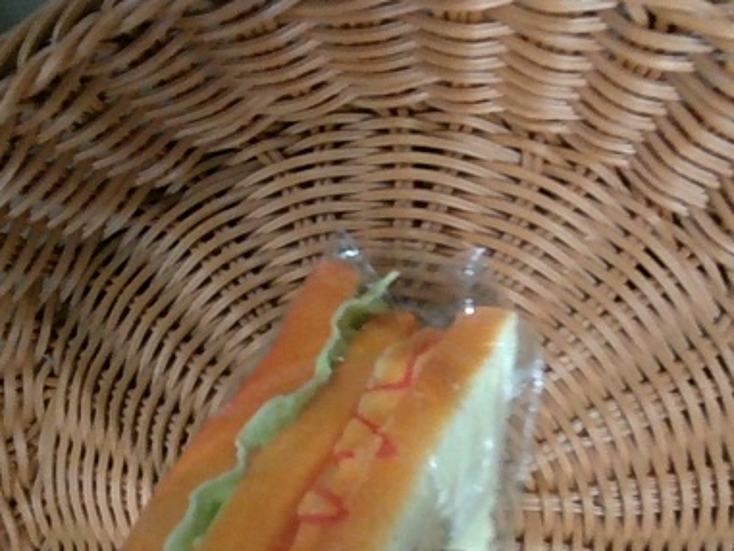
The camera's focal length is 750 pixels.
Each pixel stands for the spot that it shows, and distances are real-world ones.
distance from the spot at (180, 239) to the spot at (536, 35) is roughly eleven centimetres
Along the camera's viewing axis, the spot at (58, 199) is nineteen centimetres out.
Seen from the camera, of the spot at (78, 536) and the spot at (657, 201) the further one is the spot at (78, 536).
Between the spot at (657, 201) and the spot at (58, 199), the distance is fifteen centimetres.
Of the spot at (536, 35) and the spot at (180, 393), the lower depth value goes to the spot at (536, 35).
Measured from the camera, the spot at (180, 239) is twenty-one centimetres away.
